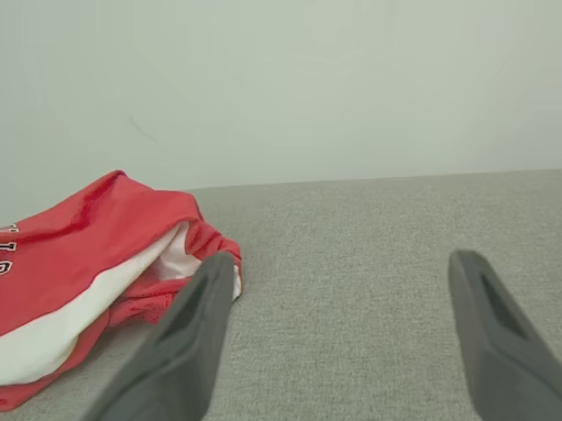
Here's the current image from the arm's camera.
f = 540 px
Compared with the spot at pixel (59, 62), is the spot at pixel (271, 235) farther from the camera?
No.
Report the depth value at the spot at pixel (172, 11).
0.629 m.
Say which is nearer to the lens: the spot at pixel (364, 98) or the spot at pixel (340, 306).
The spot at pixel (340, 306).
